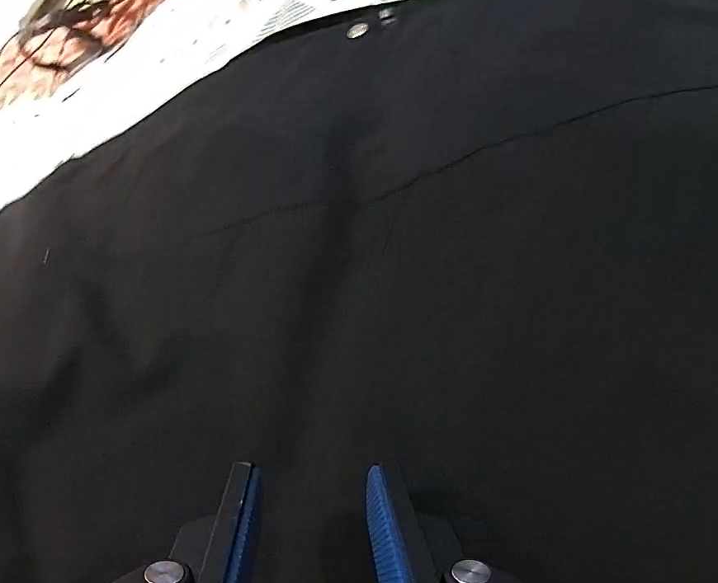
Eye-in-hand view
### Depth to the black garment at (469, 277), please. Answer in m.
0.182 meters.

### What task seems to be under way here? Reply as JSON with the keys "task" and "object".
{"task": "handling or folding cloth", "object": "black fabric item"}

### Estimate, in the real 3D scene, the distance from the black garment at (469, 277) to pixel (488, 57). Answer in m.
The distance is about 0.132 meters.

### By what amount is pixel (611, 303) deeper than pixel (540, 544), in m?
Pixel (611, 303) is farther by 0.030 meters.

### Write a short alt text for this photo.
A gripper with blue-lined jaws hovers over a large piece of black fabric, with a bright white area and a reddish patch at the top left.

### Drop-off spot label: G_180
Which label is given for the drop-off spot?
G_180

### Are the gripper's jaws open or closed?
The gripper's jaws are open, with nothing held between them.

